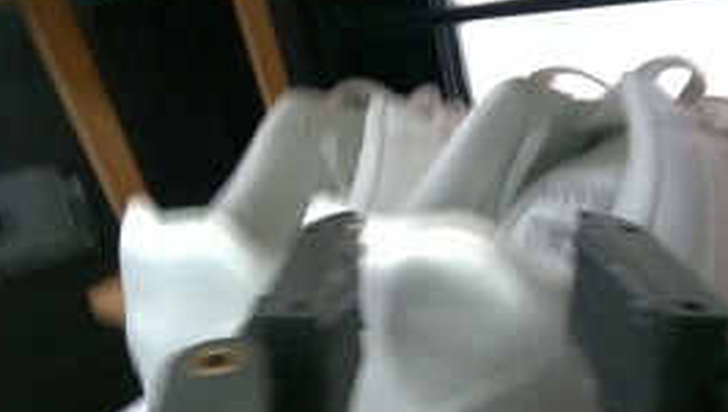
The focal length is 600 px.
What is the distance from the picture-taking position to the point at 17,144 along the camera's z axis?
1.188 meters

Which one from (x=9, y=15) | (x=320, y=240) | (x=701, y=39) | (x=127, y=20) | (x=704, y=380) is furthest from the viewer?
(x=701, y=39)

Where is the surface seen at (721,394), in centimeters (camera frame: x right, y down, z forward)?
(4.1, 2.2, 6.5)

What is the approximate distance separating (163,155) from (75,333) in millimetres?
441

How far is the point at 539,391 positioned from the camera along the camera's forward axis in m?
0.113

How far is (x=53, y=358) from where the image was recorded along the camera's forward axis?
132.0 centimetres

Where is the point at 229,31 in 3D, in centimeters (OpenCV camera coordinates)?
(-33.0, -43.3, 153.5)

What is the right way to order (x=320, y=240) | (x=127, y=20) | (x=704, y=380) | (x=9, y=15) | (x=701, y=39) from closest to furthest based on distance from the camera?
(x=704, y=380) → (x=320, y=240) → (x=9, y=15) → (x=127, y=20) → (x=701, y=39)

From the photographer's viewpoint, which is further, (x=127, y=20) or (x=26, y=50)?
(x=127, y=20)

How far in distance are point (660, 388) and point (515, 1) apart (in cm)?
135.3

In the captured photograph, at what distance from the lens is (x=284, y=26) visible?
162.5 cm

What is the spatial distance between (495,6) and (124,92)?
847 millimetres

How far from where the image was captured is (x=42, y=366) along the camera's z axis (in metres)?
1.304

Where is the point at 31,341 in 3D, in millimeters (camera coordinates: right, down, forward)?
(-682, 282, 1283)

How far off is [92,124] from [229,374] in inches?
13.30

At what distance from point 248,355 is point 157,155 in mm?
1459

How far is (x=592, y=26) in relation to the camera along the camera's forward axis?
160.4 cm

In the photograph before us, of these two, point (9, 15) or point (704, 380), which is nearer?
point (704, 380)

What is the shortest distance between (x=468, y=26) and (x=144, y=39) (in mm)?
829

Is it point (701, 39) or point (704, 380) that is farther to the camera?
point (701, 39)

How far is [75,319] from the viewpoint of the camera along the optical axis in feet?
4.396

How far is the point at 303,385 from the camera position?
7.4 centimetres

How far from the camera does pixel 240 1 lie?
0.437 m
